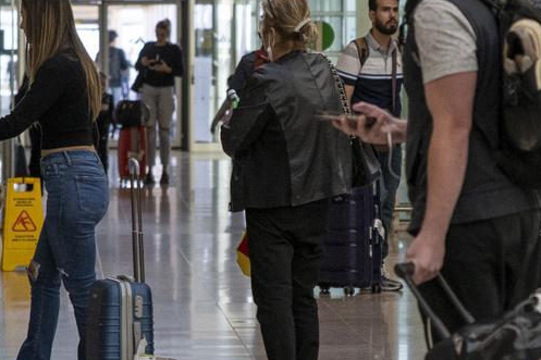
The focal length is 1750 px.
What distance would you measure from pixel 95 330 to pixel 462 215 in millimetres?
2694

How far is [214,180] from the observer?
77.5 feet

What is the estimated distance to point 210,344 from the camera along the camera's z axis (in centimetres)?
906

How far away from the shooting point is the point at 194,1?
30.4 metres

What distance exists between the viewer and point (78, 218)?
6.99 m

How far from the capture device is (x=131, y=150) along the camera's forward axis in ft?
77.0

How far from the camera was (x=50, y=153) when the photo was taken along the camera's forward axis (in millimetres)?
6984

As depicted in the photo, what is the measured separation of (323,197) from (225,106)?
5.13 feet

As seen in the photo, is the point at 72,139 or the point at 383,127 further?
the point at 72,139

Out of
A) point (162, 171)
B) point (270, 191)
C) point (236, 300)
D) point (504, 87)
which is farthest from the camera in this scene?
point (162, 171)

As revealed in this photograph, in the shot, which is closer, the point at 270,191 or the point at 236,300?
the point at 270,191

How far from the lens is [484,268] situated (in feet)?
14.8

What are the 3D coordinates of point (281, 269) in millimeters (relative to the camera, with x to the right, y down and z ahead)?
(43, 352, 6896)

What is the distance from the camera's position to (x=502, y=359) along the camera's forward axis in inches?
164

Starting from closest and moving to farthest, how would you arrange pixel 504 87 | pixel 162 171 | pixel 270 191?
pixel 504 87, pixel 270 191, pixel 162 171

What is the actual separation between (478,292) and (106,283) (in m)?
2.65

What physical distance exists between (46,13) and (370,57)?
4.49m

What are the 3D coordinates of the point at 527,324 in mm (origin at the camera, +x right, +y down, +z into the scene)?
(615, 347, 4213)

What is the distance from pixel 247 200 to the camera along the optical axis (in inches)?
273

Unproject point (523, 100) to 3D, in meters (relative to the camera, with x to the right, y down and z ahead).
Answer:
(0.62, -0.20, 4.36)

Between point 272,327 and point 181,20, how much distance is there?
24.3 meters

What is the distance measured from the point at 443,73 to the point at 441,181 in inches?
10.5

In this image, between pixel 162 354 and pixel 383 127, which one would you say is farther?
pixel 162 354
